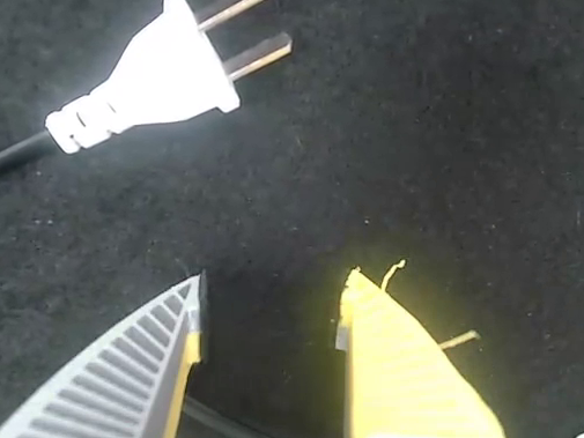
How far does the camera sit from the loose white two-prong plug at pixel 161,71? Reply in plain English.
The camera sees the loose white two-prong plug at pixel 161,71 at a depth of 10.5 cm.
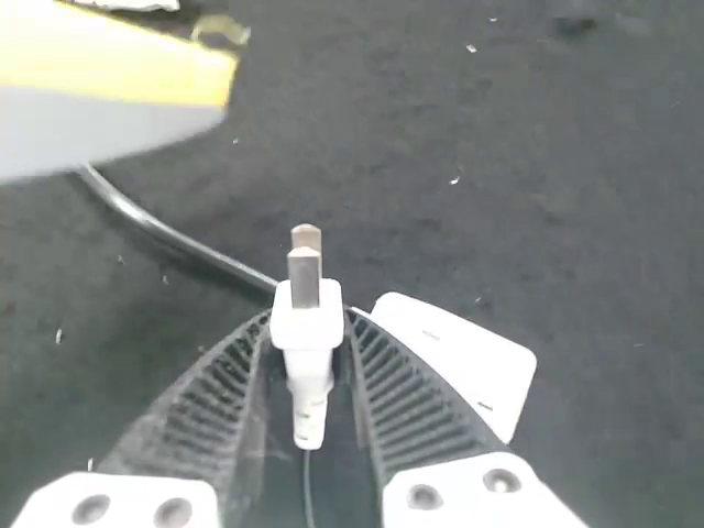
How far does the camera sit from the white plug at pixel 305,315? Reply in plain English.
The camera sees the white plug at pixel 305,315 at a depth of 11.2 cm.
